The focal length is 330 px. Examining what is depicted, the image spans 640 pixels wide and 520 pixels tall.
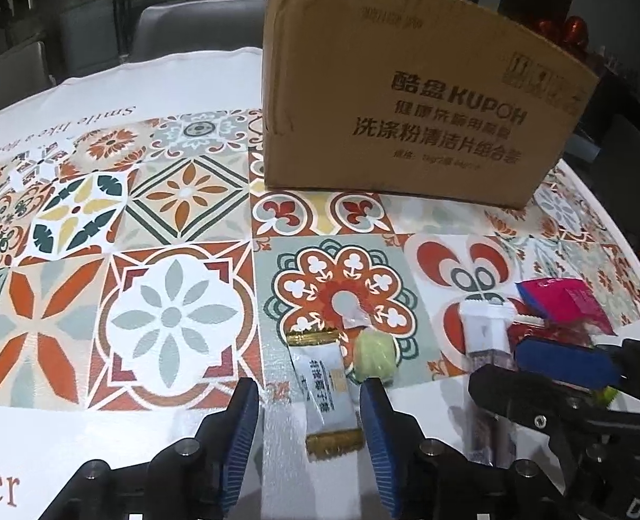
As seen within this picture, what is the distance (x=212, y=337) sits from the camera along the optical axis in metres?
0.148

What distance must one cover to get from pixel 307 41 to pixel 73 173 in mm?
228

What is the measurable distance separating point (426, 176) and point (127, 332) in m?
0.216

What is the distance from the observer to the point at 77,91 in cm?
37.0

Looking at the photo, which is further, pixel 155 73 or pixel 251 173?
pixel 155 73

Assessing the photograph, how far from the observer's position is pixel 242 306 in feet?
0.531

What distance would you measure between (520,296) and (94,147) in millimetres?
387

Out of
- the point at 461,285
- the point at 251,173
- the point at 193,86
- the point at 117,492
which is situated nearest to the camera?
the point at 117,492

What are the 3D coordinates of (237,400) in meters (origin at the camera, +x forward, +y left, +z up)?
(0.097, 0.027, -0.045)

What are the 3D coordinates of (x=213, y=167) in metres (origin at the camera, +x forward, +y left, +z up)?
(0.235, 0.081, 0.073)

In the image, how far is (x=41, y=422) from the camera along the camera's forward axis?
0.332 ft

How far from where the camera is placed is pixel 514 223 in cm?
24.8

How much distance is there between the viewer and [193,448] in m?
0.068

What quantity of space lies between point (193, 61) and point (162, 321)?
480 millimetres

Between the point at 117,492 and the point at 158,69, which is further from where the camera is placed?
the point at 158,69

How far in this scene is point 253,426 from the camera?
0.327 feet

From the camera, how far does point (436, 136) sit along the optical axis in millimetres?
196

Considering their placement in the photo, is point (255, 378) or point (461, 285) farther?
point (461, 285)

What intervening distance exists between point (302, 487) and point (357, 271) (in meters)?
0.118

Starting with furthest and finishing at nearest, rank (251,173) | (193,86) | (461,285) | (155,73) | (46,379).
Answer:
(155,73) → (193,86) → (251,173) → (461,285) → (46,379)

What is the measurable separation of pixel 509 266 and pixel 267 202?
0.179m

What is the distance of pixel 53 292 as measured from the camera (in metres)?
0.149

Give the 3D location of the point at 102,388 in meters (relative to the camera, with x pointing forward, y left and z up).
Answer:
(0.121, 0.104, -0.058)
